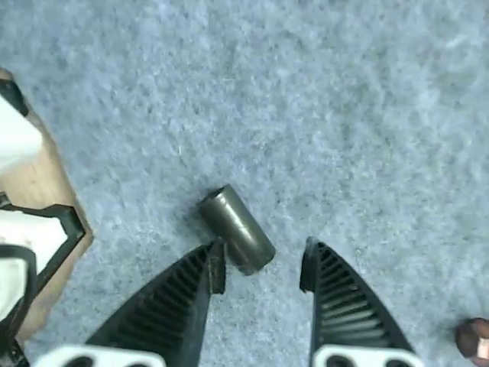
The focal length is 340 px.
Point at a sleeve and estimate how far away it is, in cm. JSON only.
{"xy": [238, 230], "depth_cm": 13.3}
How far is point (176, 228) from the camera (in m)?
0.15
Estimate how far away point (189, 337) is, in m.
0.09
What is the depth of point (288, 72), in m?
0.14
